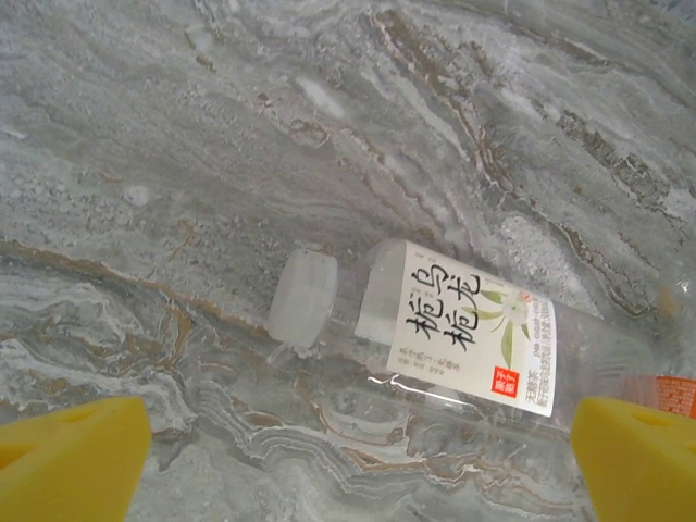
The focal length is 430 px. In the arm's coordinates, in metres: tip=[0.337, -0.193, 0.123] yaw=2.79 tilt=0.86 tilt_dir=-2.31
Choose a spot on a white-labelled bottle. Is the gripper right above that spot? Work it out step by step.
White-labelled bottle: pixel (443, 336)
Going straight down, the gripper lands at: (261, 415)
Error right in the picture ~ 0.061 m
Error up in the picture ~ 0.030 m
Picture right, in the arm's axes = (cos(yaw), sin(yaw)) = (cos(2.79), sin(2.79)) = (-0.939, 0.344)
Picture up, in the arm's axes = (-sin(yaw), cos(yaw)) = (-0.344, -0.939)
Move = error right * picture right + error up * picture up = 0.061 * (-0.939, 0.344) + 0.030 * (-0.344, -0.939) = (-0.068, -0.007) m
Goal = tip + move = (0.337, -0.193) + (-0.068, -0.007) = (0.269, -0.200) m
Distance to move = sqrt((-0.068)**2 + (-0.007)**2) = 0.068 m
Lined up (within 0.02 m)? 0.068 >= 0.02, so no
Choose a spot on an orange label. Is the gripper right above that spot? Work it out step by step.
Orange label: pixel (675, 390)
Going straight down, the gripper lands at: (261, 415)
Error right in the picture ~ 0.209 m
Error up in the picture ~ 0.011 m
Picture right, in the arm's axes = (cos(yaw), sin(yaw)) = (cos(2.79), sin(2.79)) = (-0.939, 0.344)
Picture up, in the arm's axes = (-sin(yaw), cos(yaw)) = (-0.344, -0.939)
Move = error right * picture right + error up * picture up = 0.209 * (-0.939, 0.344) + 0.011 * (-0.344, -0.939) = (-0.200, 0.062) m
Goal = tip + move = (0.337, -0.193) + (-0.200, 0.062) = (0.137, -0.131) m
Distance to move = sqrt((-0.200)**2 + 0.062**2) = 0.209 m
Lined up (within 0.02 m)? 0.209 >= 0.02, so no
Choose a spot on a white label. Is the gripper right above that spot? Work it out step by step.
White label: pixel (474, 334)
Going straight down, the gripper lands at: (261, 415)
Error right in the picture ~ 0.077 m
Error up in the picture ~ 0.032 m
Picture right, in the arm's axes = (cos(yaw), sin(yaw)) = (cos(2.79), sin(2.79)) = (-0.939, 0.344)
Picture up, in the arm's axes = (-sin(yaw), cos(yaw)) = (-0.344, -0.939)
Move = error right * picture right + error up * picture up = 0.077 * (-0.939, 0.344) + 0.032 * (-0.344, -0.939) = (-0.083, -0.004) m
Goal = tip + move = (0.337, -0.193) + (-0.083, -0.004) = (0.254, -0.197) m
Distance to move = sqrt((-0.083)**2 + (-0.004)**2) = 0.083 m
Lined up (within 0.02 m)? 0.083 >= 0.02, so no
